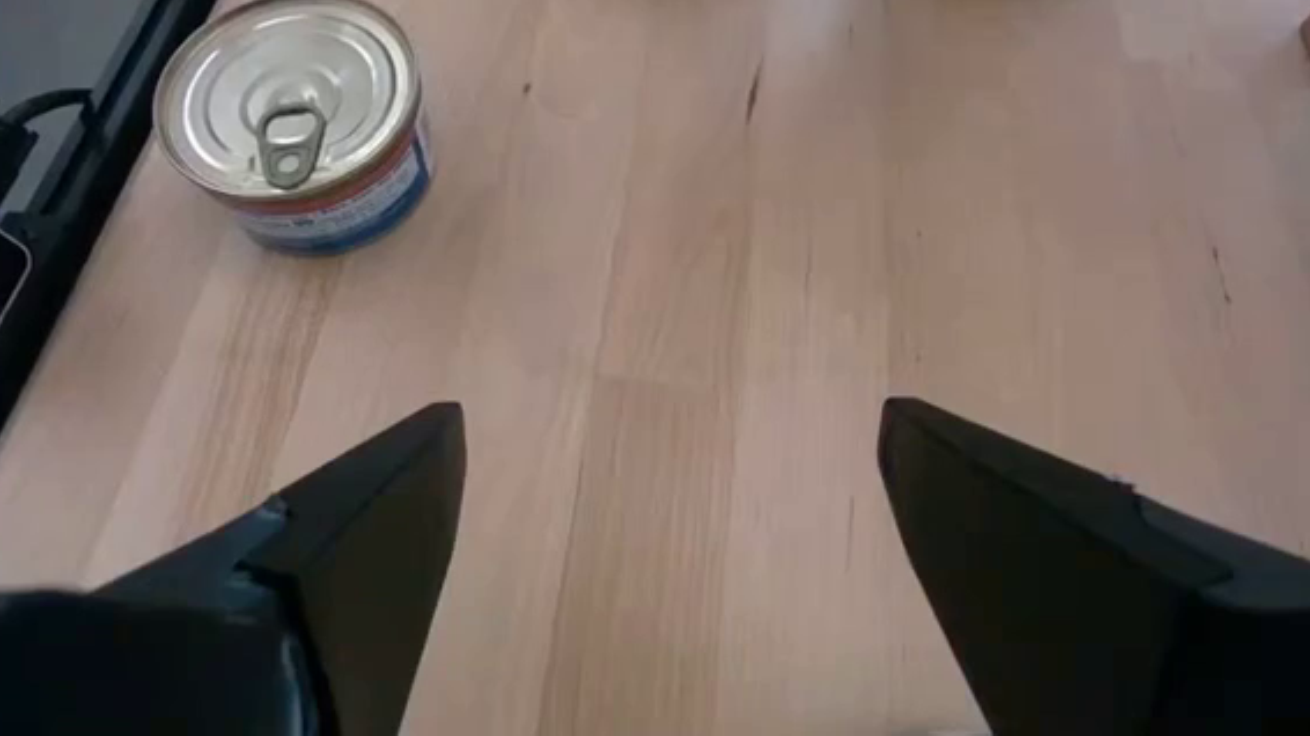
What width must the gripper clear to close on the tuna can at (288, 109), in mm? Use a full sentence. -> For the tuna can at (288, 109), the width is 80 mm.
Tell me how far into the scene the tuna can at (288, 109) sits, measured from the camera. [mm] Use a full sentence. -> The depth at the tuna can at (288, 109) is 243 mm.
